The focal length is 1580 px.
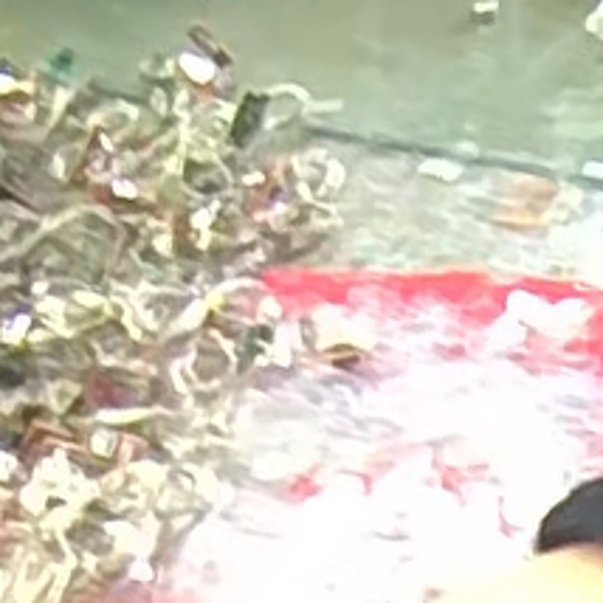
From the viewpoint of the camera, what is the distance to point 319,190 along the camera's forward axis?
1.757 feet

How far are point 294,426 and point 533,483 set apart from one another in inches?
2.73

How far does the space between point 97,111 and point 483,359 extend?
0.785 feet

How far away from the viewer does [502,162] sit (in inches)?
20.83

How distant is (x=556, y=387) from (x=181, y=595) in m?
0.112

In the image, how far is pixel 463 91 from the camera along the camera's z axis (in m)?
0.574

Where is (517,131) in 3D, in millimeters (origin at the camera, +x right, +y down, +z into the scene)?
(75, -59, 546)

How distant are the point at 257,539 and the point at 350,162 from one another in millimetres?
184

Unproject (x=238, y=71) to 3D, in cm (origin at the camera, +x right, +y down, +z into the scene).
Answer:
(-2.5, -9.0, 61.9)

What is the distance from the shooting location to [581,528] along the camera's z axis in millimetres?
233

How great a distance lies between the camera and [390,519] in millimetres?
395

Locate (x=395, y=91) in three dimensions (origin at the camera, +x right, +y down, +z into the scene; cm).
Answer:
(3.5, -7.8, 58.8)

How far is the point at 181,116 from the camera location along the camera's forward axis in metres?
0.597

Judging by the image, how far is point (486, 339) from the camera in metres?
0.444

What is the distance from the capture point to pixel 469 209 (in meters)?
0.512

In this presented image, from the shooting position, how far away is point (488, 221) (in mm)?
503
